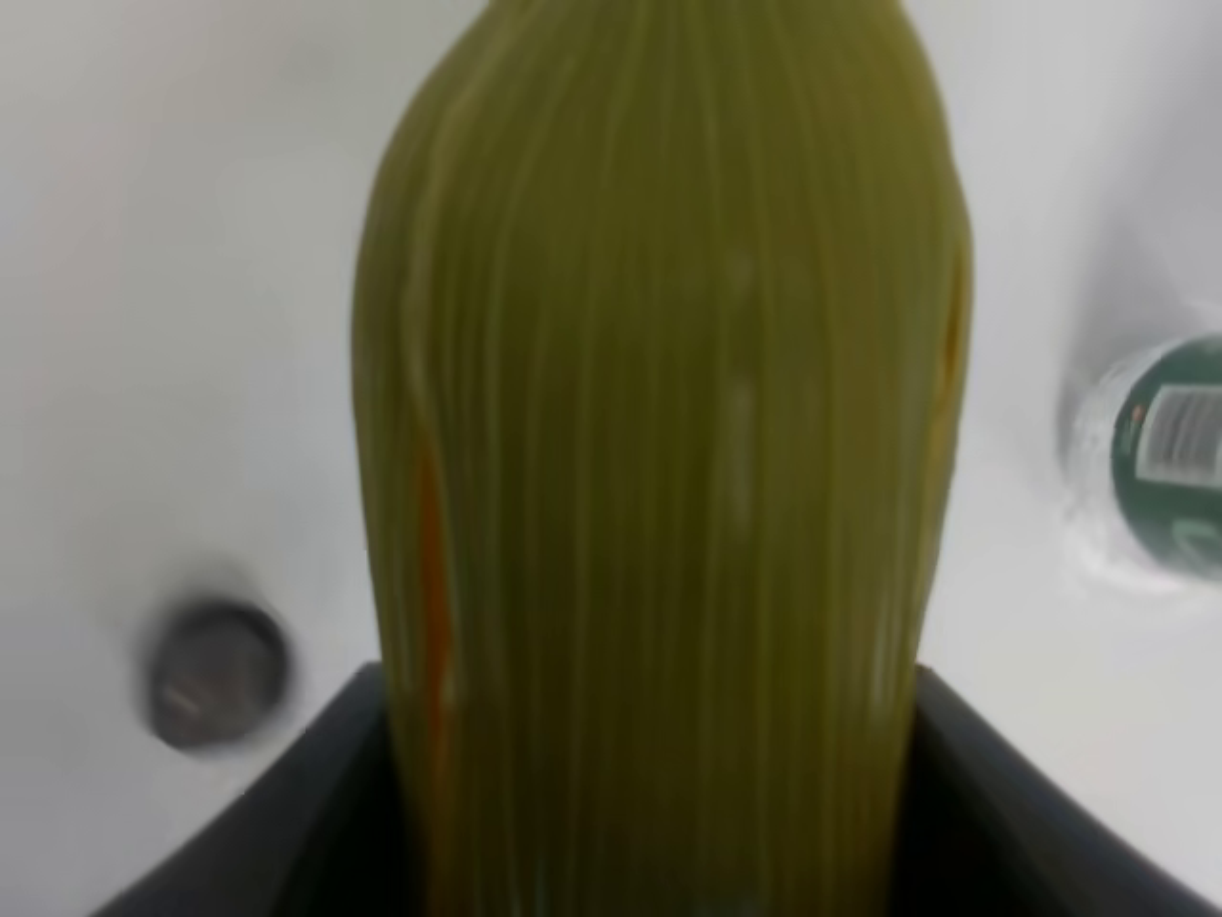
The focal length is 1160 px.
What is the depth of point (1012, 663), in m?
0.304
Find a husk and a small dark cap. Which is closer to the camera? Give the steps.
Husk: pixel (667, 419), depth ~ 8.3 cm
Small dark cap: pixel (214, 669), depth ~ 27.1 cm
Comparison: 8.3 < 27.1
Closer: husk
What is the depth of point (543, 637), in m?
0.088
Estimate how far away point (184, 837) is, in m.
0.273
